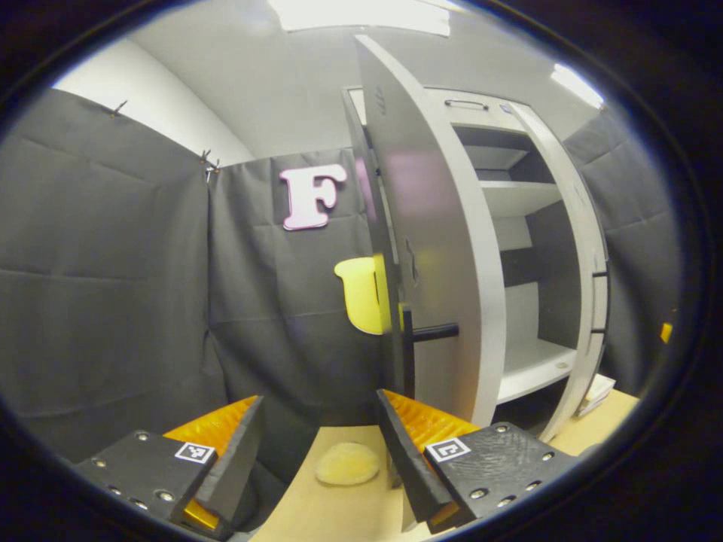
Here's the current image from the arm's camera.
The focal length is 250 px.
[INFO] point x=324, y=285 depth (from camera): 86.3 cm
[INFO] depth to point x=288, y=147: 287.3 cm
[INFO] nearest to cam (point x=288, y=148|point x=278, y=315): Point x=278, y=315
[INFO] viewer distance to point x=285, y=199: 96.1 cm
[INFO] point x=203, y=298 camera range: 76.8 cm
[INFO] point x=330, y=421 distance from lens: 78.0 cm
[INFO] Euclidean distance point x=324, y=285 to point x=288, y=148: 300.5 cm
